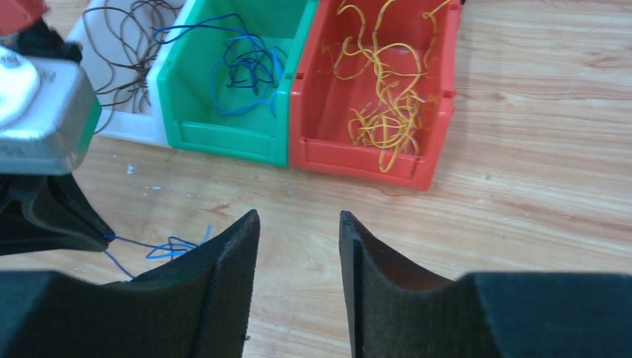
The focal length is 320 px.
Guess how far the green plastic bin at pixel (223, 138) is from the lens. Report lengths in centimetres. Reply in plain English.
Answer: The green plastic bin at pixel (223, 138) sits 28.9 centimetres from the camera.
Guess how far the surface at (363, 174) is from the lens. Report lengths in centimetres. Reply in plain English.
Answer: The surface at (363, 174) sits 26.6 centimetres from the camera.
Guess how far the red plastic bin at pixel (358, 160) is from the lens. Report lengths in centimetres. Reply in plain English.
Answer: The red plastic bin at pixel (358, 160) sits 26.3 centimetres from the camera.
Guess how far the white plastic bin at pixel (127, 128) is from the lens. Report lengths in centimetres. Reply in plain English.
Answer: The white plastic bin at pixel (127, 128) sits 31.2 centimetres from the camera.
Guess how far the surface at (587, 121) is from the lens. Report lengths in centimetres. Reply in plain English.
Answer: The surface at (587, 121) sits 29.2 centimetres from the camera.
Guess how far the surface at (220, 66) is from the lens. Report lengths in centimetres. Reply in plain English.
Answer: The surface at (220, 66) sits 35.1 centimetres from the camera.
